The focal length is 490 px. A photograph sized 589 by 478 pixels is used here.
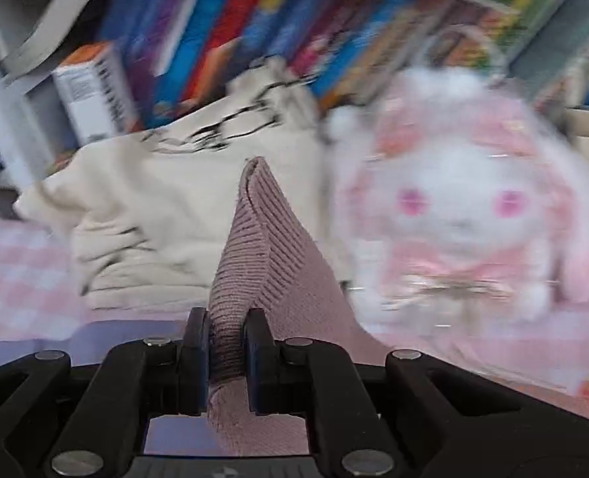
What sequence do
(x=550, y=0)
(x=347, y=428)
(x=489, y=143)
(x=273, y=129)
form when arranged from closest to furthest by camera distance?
(x=347, y=428)
(x=489, y=143)
(x=550, y=0)
(x=273, y=129)

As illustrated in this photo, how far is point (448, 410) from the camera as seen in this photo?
7.1cm

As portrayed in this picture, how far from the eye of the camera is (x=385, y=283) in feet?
1.138

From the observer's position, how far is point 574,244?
0.982 feet

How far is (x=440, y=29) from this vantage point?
1.192 feet

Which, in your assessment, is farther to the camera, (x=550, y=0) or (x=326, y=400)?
(x=550, y=0)

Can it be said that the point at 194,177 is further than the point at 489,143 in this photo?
Yes

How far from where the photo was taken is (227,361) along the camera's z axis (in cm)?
13.6

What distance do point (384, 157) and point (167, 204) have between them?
0.629ft

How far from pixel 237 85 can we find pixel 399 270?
214mm

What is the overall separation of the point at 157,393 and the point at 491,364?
0.308 metres

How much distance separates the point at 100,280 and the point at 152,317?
6.4cm

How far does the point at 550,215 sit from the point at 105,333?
0.330m

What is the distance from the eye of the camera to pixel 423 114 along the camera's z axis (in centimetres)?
28.1

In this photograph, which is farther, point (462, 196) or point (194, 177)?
point (194, 177)

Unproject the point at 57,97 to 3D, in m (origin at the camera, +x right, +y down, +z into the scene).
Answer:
(-0.271, -0.163, 0.505)

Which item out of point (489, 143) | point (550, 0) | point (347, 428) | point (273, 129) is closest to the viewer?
point (347, 428)

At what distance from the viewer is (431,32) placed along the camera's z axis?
36.5cm

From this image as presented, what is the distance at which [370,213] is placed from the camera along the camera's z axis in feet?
1.062

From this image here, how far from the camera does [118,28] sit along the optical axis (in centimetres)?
43.3

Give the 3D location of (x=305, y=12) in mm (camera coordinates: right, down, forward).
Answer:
(13, -185, 377)

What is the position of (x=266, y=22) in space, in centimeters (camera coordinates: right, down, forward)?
(-2.0, -18.4, 39.2)
